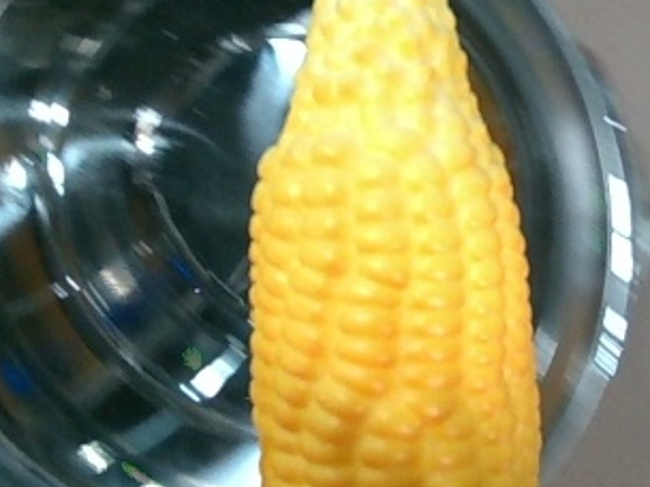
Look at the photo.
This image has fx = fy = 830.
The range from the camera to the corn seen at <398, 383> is 4.4 in.
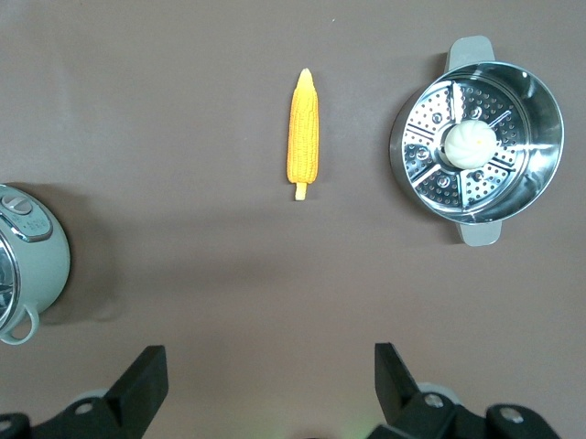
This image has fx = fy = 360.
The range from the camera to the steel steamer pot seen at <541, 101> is 21.0 in.
